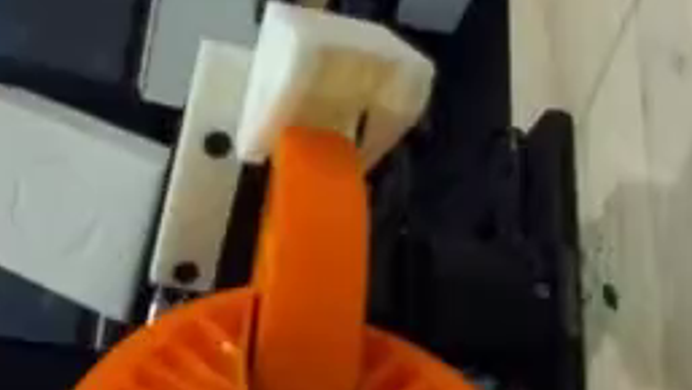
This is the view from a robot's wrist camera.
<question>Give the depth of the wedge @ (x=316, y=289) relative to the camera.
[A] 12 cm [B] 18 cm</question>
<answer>B</answer>
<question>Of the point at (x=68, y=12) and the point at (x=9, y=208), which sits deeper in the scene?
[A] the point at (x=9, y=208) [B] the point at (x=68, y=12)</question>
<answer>B</answer>
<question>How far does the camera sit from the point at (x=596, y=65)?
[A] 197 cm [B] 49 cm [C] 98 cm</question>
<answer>B</answer>
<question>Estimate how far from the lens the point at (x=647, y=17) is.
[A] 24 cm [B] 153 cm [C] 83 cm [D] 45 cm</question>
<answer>D</answer>
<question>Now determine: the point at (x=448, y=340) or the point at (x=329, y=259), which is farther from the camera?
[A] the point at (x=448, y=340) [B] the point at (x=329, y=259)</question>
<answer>A</answer>
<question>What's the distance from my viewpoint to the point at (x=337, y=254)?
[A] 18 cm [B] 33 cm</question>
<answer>A</answer>
